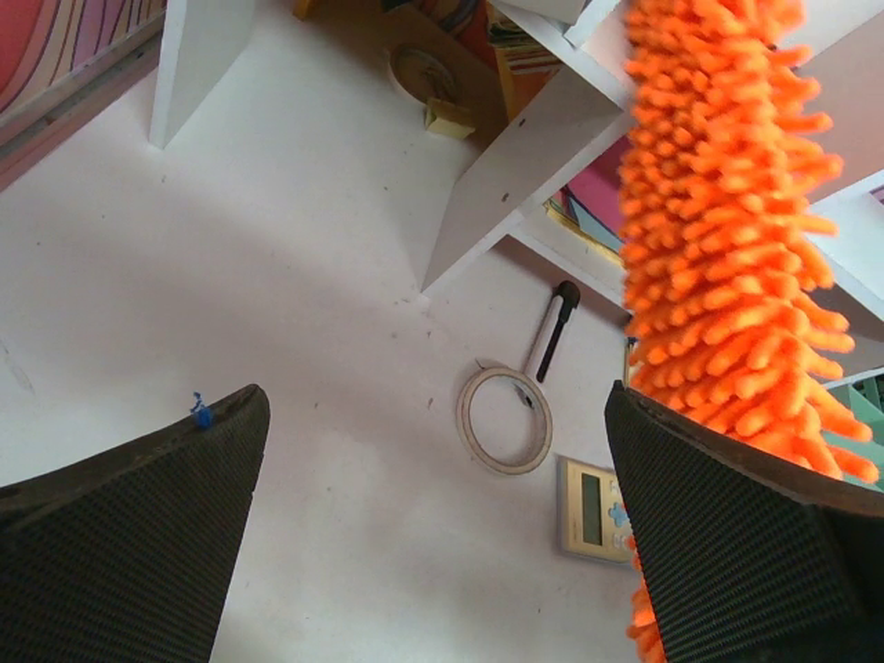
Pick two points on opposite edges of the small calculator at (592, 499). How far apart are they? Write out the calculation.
Real size ~ 7.7 cm
Edges: (591, 465), (596, 556)
Size in pixels = sqrt((596 - 591)**2 + (556 - 465)**2) = 91 px
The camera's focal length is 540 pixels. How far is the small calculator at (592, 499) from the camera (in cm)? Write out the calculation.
Distance = focal length * real size / size in pixels = 540 * 7.7 / 91 = 45.7 cm
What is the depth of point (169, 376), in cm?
35.1
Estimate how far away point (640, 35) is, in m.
0.304
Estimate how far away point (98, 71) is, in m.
0.431
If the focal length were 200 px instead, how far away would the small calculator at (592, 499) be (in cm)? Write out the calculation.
Distance = focal length * real size / size in pixels = 200 * 7.7 / 91 = 16.9 cm
